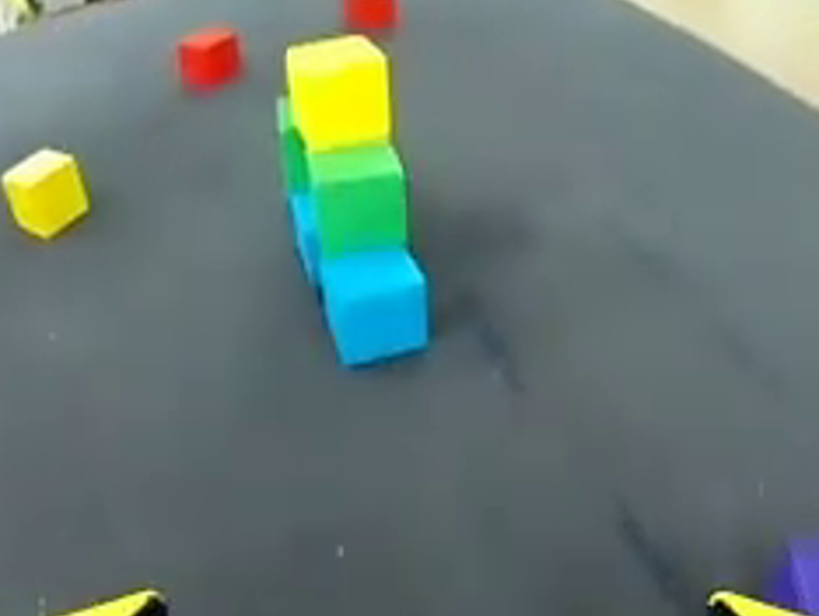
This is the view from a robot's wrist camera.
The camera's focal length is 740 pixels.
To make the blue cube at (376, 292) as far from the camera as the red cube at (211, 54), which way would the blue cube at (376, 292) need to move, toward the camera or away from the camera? away from the camera
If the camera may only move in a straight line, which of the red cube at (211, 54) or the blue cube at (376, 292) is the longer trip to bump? the red cube
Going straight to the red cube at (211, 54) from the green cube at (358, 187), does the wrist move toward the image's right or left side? left
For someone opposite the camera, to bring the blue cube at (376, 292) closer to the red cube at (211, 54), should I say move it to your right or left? right
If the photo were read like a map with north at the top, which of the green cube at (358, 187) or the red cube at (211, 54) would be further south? the green cube
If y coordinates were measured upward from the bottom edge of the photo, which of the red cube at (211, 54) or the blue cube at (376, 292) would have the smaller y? the blue cube
